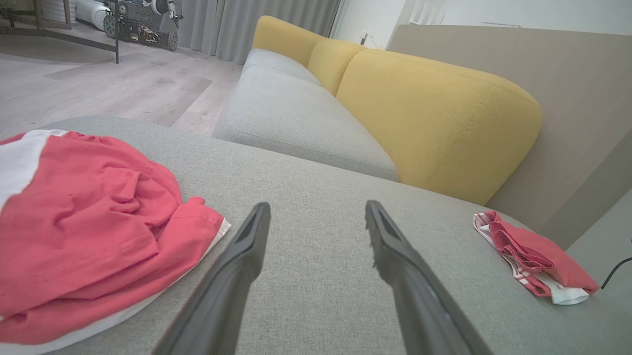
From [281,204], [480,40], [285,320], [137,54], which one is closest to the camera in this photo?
[285,320]

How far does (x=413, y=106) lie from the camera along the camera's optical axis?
830 millimetres

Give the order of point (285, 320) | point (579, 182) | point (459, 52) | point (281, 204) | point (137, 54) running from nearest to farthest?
point (285, 320)
point (281, 204)
point (579, 182)
point (459, 52)
point (137, 54)

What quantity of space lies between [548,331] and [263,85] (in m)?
1.04

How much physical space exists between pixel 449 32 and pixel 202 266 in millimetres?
1495

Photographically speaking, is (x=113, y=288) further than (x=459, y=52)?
No

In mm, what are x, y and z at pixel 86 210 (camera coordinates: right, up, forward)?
(-166, -16, 168)

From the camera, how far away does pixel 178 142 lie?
37.8cm

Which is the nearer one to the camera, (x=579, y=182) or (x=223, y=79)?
(x=579, y=182)

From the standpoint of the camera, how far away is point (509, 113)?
0.63 m

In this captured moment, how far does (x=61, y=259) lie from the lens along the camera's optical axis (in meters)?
0.14

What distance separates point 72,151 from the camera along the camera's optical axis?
0.732ft

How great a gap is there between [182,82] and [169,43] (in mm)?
1296

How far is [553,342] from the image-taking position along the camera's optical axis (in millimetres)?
275

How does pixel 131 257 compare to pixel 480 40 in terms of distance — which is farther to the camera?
pixel 480 40

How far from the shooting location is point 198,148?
14.94 inches

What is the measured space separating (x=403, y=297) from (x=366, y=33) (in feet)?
8.26

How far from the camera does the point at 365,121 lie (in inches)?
44.30

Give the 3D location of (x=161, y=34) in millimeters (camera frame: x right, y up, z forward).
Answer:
(-1676, 1674, 2537)

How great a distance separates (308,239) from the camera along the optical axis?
10.83 inches

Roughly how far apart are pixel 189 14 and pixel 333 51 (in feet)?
7.57

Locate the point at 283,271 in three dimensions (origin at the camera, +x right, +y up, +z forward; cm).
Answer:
(-3.1, -8.0, 22.9)

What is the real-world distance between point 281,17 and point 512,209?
346.1 centimetres
